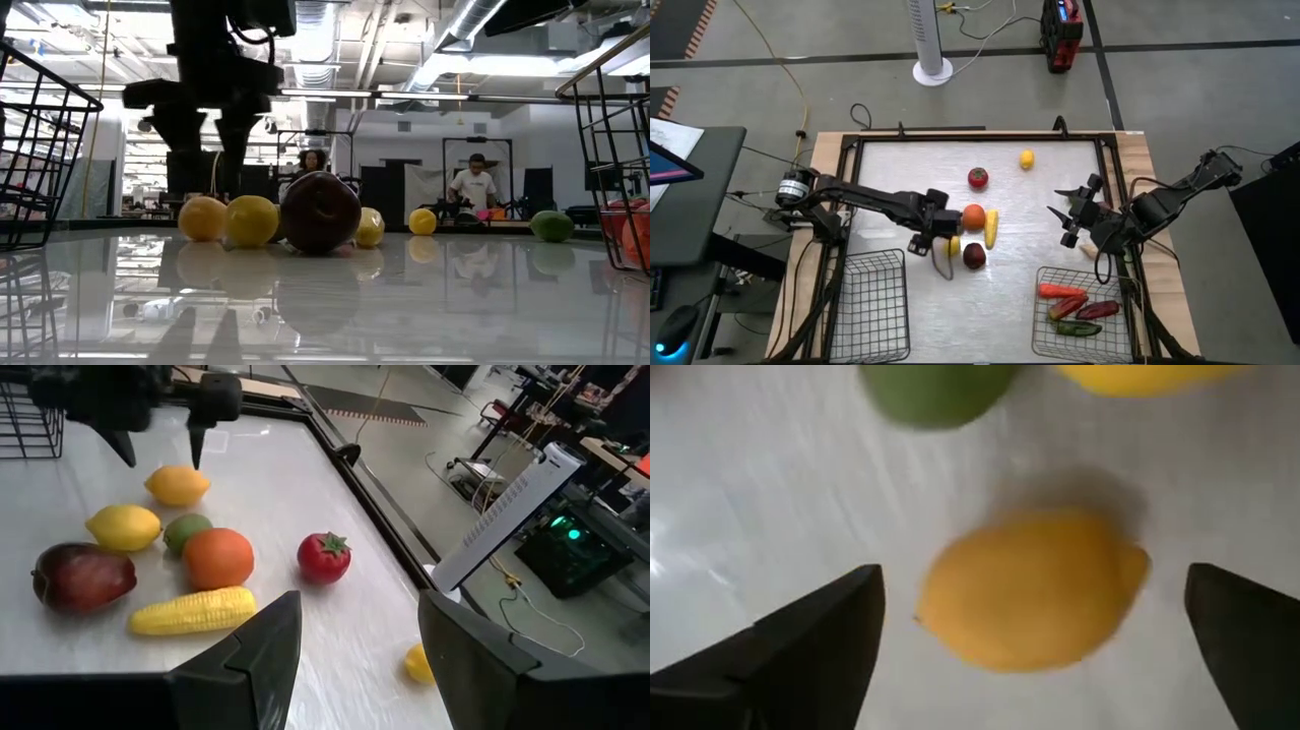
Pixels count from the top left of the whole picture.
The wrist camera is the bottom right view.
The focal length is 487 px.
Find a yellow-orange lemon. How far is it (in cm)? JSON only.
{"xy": [1029, 590], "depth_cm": 13.2}
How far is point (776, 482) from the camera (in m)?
0.211
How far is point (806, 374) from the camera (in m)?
0.189
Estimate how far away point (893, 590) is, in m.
0.212
